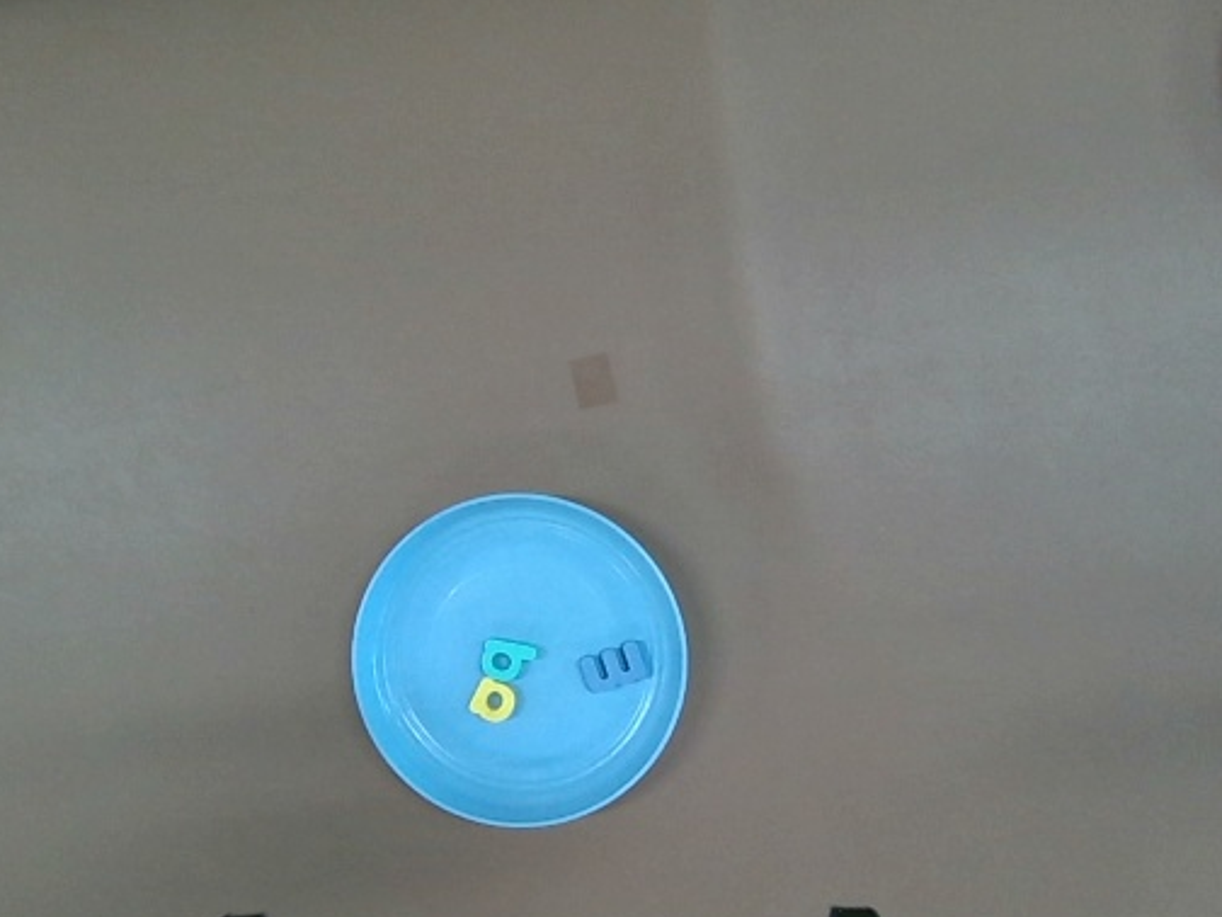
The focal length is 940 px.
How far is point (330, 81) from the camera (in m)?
0.555
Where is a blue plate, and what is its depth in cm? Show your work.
Location: (505, 733)
Opposite edges: (352, 661), (687, 661)
Span in pixels = 687 - 352 = 335 px
Physical span ≈ 19.7 cm
Distance from the camera = focal length · physical span / span in pixels = 940 · 19.7 / 335 = 55.3 cm
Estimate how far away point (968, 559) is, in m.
0.560
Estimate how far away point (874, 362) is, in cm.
55.5
